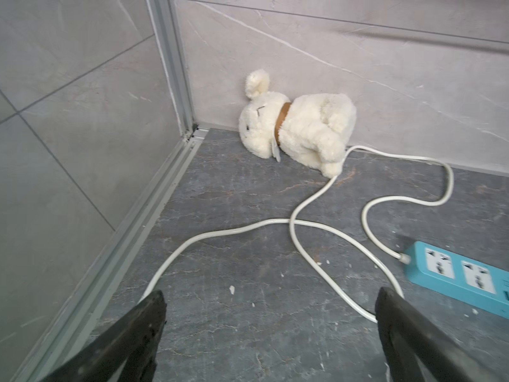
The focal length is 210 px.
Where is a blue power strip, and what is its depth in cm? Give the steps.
Location: (497, 291)
Edge pixels: (471, 304), (485, 264)
Size in the image = √((485 − 471)² + (304 − 264)²) = 42 px
True size ≈ 5.8 cm
Depth = focal length × true size ÷ size in the image = 210 × 5.8 ÷ 42 = 29.0 cm
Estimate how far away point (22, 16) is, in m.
0.220
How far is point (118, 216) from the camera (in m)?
0.384
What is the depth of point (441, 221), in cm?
38.5
